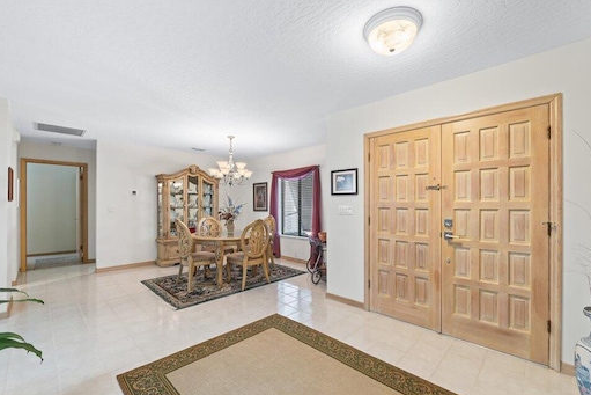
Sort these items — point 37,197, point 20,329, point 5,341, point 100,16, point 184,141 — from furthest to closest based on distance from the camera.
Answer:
point 37,197, point 184,141, point 20,329, point 100,16, point 5,341

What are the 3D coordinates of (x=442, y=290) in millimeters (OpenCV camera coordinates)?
(1392, 873, 2379)

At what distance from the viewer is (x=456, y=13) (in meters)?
1.58

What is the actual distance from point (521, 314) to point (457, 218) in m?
0.88

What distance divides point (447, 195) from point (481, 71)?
1091 mm

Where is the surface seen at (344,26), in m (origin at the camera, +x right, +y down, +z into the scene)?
(0.33, -1.11, 1.76)

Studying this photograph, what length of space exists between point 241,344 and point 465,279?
206cm

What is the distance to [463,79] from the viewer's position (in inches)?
91.8

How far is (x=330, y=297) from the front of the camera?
3347mm

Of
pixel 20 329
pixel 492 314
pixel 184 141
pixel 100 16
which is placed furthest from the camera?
pixel 184 141

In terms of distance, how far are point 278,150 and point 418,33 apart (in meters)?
4.15

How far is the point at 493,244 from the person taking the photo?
2.12 metres

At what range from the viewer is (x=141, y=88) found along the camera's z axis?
2.79 metres

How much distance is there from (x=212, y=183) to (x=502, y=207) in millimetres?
5465

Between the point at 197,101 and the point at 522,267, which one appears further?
the point at 197,101

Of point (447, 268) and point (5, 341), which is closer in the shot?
point (5, 341)

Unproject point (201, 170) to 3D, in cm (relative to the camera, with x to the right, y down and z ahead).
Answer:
(-201, -56, 601)

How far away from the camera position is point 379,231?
2.90m

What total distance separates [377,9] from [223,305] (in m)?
3.23

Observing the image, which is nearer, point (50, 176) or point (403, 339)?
point (403, 339)

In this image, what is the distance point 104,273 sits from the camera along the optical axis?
16.0 feet

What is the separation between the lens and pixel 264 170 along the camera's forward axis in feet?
21.6

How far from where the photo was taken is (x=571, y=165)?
1.80 metres
